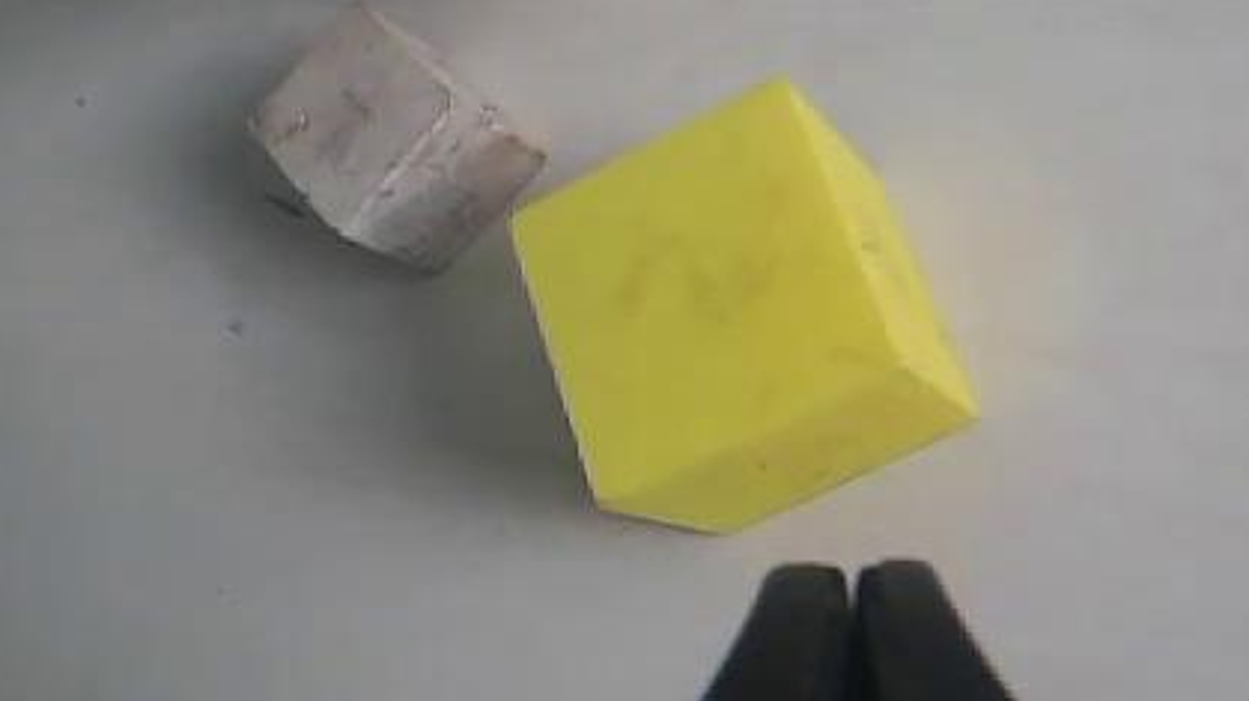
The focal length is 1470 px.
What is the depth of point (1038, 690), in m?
0.282
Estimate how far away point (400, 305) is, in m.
0.351
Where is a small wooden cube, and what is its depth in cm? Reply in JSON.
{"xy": [403, 159], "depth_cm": 31.1}
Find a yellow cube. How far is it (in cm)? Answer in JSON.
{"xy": [749, 344], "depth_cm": 25.0}
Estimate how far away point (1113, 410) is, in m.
0.291
